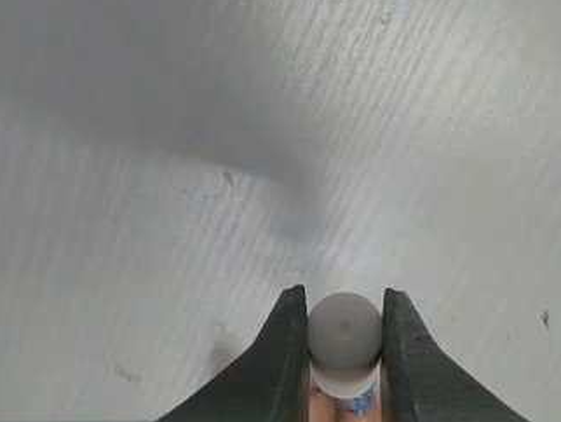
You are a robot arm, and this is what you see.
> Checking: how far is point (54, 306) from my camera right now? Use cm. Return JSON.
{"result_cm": 18.5}
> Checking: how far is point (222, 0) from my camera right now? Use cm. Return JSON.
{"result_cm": 15.4}
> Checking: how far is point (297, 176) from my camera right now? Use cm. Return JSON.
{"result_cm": 17.7}
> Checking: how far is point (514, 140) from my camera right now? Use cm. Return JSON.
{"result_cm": 18.0}
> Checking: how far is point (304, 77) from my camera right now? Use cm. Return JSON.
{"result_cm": 16.5}
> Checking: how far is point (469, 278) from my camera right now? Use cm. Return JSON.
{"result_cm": 19.9}
